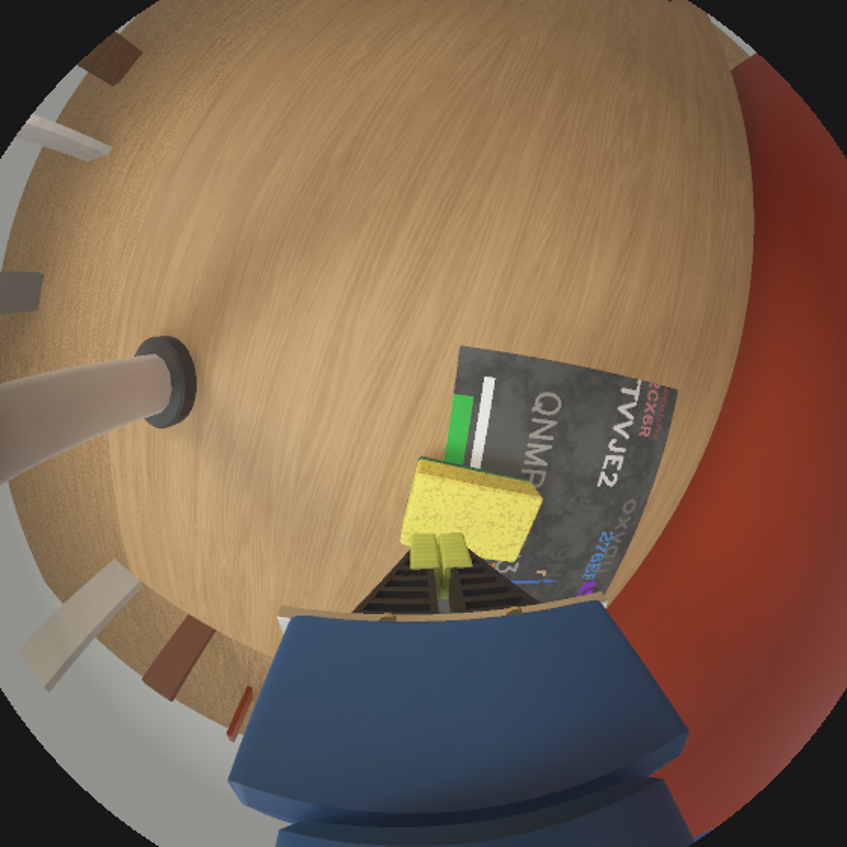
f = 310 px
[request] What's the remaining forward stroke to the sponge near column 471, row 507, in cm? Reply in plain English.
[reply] In the gripper's forward direction, the gap from the tips to the sponge near column 471, row 507 measures 8.9 cm.
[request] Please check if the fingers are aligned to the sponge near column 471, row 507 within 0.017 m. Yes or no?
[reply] no
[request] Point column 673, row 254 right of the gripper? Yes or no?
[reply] yes
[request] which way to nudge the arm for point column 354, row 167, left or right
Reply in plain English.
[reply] With the gripper as reference, point column 354, row 167 sits to the left.
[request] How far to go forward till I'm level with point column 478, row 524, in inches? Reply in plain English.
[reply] The approach-axis offset between the TCP and point column 478, row 524 is 3.5 in.
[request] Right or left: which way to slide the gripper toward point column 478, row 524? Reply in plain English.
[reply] Aligning the TCP with point column 478, row 524 requires a shift to the right.
